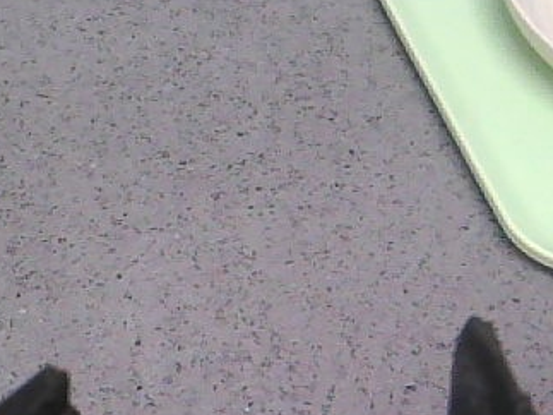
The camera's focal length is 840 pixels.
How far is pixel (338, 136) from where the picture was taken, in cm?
Around 39.7 cm.

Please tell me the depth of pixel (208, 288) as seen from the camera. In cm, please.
It's roughly 34.6 cm from the lens.

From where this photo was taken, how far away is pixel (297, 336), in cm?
It's roughly 33.3 cm from the lens.

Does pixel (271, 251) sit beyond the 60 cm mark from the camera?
No.

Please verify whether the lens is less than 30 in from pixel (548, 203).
Yes.

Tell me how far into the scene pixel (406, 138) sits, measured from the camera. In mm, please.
Roughly 396 mm from the viewpoint.

